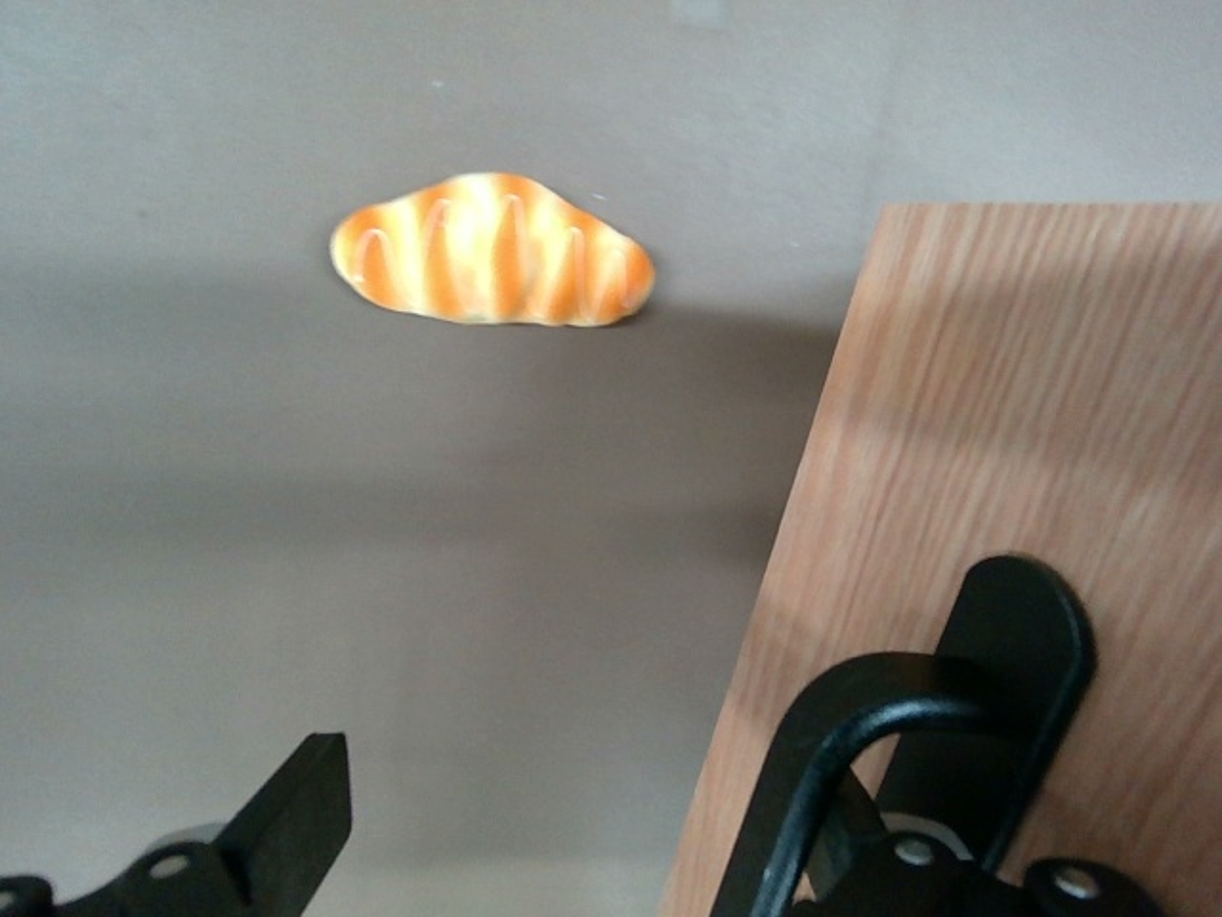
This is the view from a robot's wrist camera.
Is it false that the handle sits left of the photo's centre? Yes
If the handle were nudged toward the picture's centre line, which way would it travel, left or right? Left
